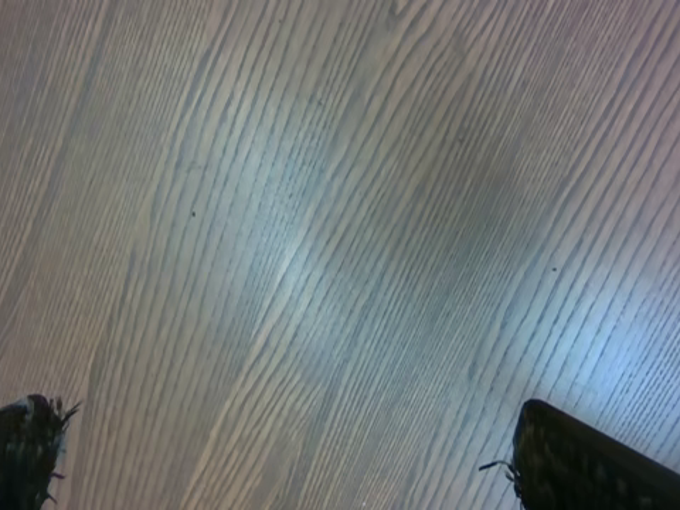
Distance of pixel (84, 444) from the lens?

0.391 m

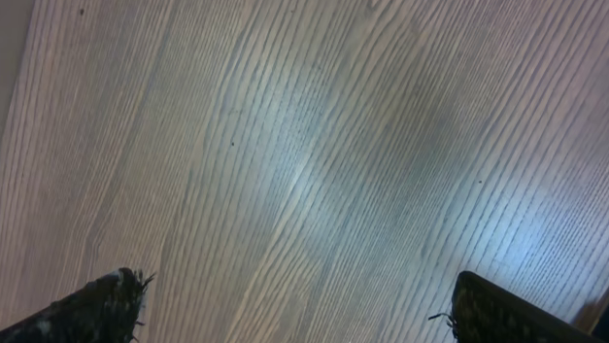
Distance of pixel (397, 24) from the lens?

0.329 m

